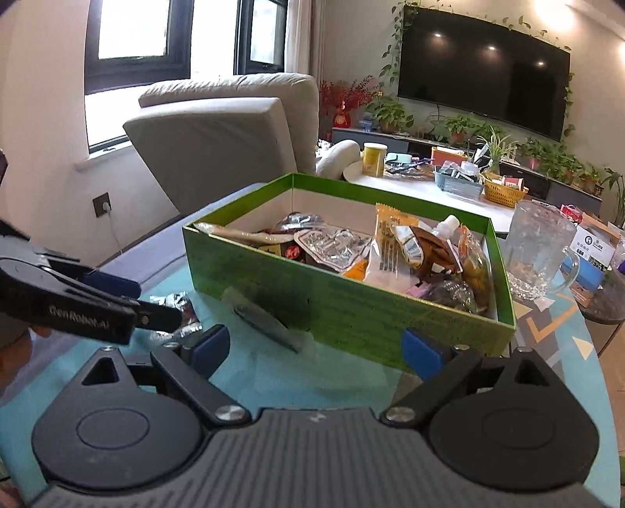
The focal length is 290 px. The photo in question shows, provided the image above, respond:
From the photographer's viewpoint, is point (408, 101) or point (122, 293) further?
point (408, 101)

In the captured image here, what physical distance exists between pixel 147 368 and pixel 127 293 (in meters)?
0.171

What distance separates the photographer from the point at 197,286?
273 mm

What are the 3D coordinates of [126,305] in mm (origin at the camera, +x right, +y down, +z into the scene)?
(-119, 29, 152)

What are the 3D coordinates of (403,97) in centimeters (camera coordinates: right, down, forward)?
(76.8, -142.4, 218.2)

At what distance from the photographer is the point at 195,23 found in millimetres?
1183

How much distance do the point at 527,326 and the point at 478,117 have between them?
8.203 ft

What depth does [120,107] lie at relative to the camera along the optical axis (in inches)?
39.28

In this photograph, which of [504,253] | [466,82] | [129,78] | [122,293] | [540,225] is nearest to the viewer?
[122,293]

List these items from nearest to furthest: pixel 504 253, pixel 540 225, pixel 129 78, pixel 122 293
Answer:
pixel 122 293
pixel 540 225
pixel 504 253
pixel 129 78

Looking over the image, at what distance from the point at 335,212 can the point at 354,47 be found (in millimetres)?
2522

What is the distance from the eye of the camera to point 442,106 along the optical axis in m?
2.098

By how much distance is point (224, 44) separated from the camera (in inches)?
58.32

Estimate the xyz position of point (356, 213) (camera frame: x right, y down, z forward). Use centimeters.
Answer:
(5.4, -6.2, 38.8)

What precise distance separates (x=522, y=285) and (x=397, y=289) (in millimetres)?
190

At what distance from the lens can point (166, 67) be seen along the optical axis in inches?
43.81

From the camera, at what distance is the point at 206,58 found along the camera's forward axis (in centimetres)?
140.1

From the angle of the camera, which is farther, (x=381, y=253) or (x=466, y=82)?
(x=466, y=82)

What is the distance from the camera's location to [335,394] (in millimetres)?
189

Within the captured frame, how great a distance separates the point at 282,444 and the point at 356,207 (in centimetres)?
35.9

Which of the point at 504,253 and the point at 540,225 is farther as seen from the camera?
the point at 504,253

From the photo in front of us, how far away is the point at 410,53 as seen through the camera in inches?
76.39

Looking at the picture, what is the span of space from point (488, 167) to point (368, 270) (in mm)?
1215
